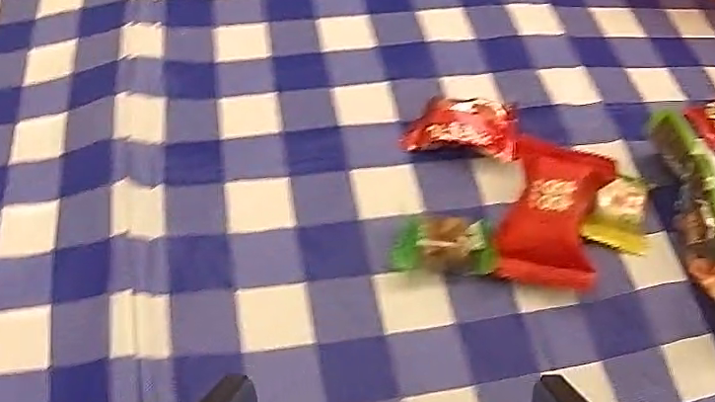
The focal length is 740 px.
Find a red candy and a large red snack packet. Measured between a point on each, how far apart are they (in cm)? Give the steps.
Red candy: at (455, 121), depth ≈ 33.9 cm
Large red snack packet: at (537, 238), depth ≈ 29.9 cm
Difference across the image ≈ 6.1 cm
Depth difference = 33.9 − 29.9 = 4.0 cm
Total distance = √(difference across the image² + depth difference²) = √(6.1² + 4.0²) = 7.3 cm
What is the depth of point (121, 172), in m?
0.314
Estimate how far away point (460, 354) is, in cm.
28.4
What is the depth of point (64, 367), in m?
0.262
